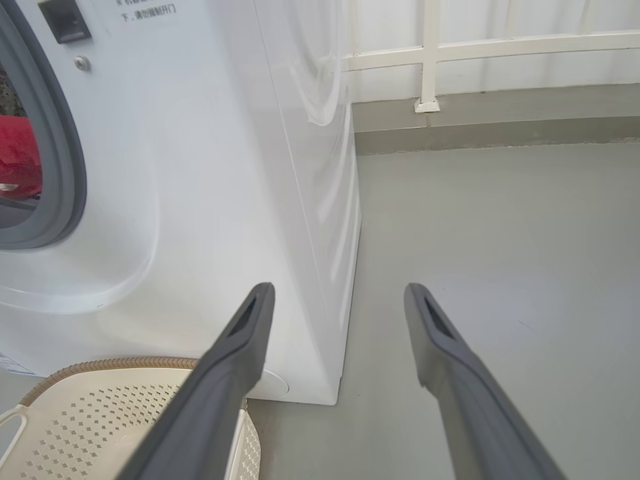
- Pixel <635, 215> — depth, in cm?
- Around 59.1 centimeters.
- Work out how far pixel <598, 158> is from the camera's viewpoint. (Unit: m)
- Around 0.746 meters.
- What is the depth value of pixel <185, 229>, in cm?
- Around 23.6 centimeters.
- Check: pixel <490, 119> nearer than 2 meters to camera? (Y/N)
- Y.
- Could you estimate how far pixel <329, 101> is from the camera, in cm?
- Around 37.4 centimeters.
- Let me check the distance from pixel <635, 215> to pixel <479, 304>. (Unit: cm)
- Around 38.5 centimeters.
